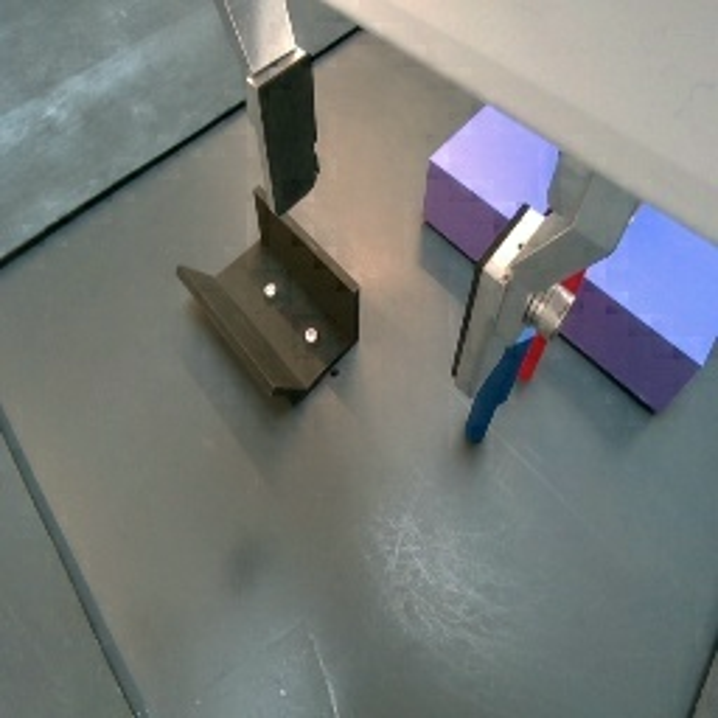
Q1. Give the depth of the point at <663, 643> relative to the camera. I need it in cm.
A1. 26.3 centimetres

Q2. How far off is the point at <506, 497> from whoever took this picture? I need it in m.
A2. 0.302 metres

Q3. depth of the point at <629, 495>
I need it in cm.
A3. 30.3 centimetres

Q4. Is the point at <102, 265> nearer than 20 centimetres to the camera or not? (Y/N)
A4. N

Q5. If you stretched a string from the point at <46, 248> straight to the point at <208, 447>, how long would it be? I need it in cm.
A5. 23.4 centimetres

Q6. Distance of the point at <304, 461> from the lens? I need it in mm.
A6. 313 millimetres

